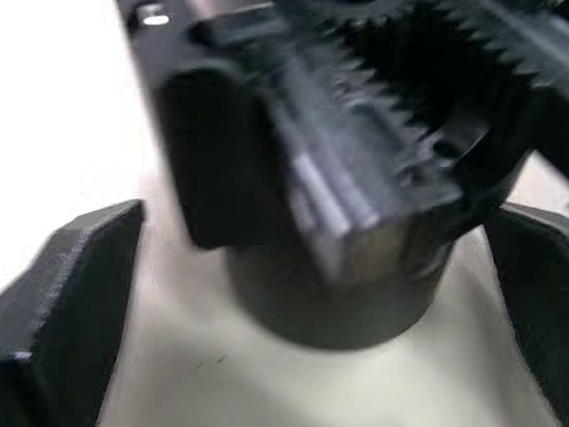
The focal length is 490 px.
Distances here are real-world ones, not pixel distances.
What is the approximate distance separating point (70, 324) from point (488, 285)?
3.19 inches

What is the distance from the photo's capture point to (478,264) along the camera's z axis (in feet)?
0.349

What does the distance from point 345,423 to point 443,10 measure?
0.070 m

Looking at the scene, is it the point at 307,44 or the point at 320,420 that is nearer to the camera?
the point at 307,44

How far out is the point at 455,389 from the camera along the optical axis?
0.299 feet

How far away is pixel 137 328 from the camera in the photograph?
0.320 feet

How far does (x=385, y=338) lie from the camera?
96mm

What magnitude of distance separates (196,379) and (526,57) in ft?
0.248

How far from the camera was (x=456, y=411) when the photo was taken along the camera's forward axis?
0.089 meters

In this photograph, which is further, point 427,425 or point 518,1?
point 427,425

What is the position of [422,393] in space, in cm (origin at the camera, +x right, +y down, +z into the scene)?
(2.5, 3.3, 9.1)

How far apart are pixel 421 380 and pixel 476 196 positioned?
4.1 cm

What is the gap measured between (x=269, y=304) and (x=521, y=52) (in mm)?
61

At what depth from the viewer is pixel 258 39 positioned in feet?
0.199

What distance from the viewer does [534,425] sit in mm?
87

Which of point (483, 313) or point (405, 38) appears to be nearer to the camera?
point (405, 38)

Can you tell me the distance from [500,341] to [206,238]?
6.1 centimetres

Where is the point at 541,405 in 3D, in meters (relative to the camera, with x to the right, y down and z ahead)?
(0.046, 0.034, 0.089)

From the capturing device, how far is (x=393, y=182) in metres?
0.054

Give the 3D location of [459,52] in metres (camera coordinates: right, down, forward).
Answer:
(0.024, -0.022, 0.065)

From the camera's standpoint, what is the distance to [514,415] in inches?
3.47
